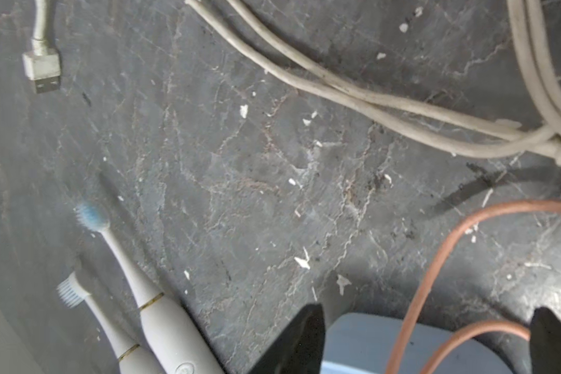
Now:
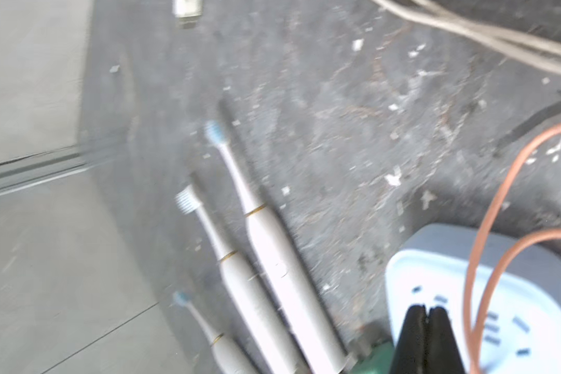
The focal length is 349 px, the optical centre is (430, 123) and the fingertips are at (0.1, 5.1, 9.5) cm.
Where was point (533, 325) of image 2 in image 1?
out of view
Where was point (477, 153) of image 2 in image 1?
[390, 233]
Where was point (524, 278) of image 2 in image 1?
out of view
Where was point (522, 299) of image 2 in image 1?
out of view
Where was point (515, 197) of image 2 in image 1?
[437, 283]
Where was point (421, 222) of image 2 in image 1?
[339, 309]
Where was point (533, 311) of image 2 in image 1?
out of view
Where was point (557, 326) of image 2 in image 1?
out of view
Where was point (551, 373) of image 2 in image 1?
out of view
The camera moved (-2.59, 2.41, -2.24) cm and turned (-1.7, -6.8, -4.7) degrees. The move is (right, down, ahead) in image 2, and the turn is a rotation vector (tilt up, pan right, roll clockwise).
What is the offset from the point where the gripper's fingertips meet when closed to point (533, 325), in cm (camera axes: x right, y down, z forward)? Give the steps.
In image 1: out of view, so can't triangulate
Depth by eye ≈ 14.2 cm
Right of the camera ≈ 4.2 cm
Down from the camera ≈ 7.7 cm
Offset = (right, down, depth) − fingertips = (4.2, 7.7, 14.2) − (0.1, 5.1, 9.5) = (4.1, 2.6, 4.7) cm
Would the fingertips close on that exact spot? no
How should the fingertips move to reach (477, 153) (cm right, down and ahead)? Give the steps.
In image 1: (390, 233)
Lens distortion: small
Without the rotation = (390, 233) rotated by (1.7, 6.8, 4.7) degrees = (423, 219)
Disparity in y = 219 − 153 = 66 px
Pixels from centre = 219 − 123 = 96 px
Depth = (focal length × move down − pixels from centre × move ahead) / disparity = (349 × 2.41 − 96 × (-2.24)) / 66 = (841.09 − (-215.04)) / 66 = 1056.13 / 66 = 16.0 cm
Right of the camera = (x − centre x) × depth / focal length = (477 − 430) × 16.0 / 349 = 2.2 cm
Down from the camera = (y − centre y) × depth / focal length = (153 − 123) × 16.0 / 349 = 1.4 cm
Offset = (right, down, depth) − fingertips = (2.2, 1.4, 16.0) − (0.1, 5.1, 9.5) = (2.1, -3.7, 6.5) cm
Would the fingertips close on that exact spot? no
